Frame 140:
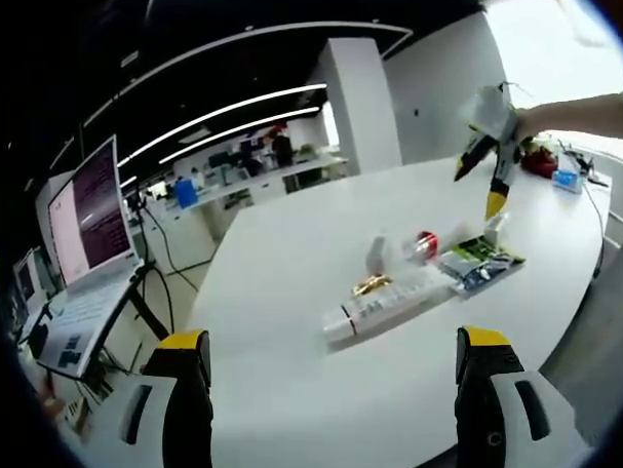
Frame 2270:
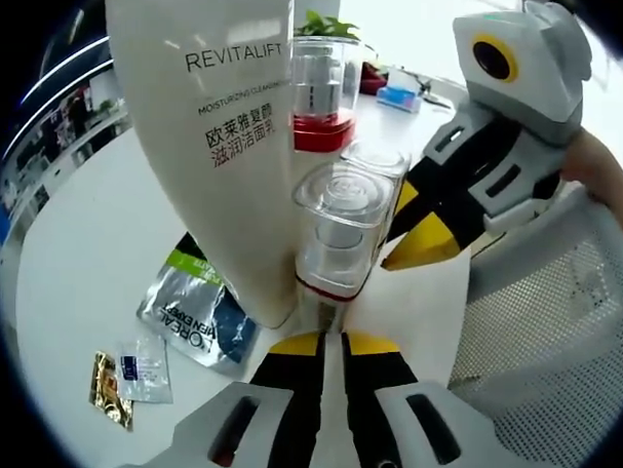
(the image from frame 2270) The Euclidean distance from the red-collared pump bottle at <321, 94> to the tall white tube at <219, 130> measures 53 mm.
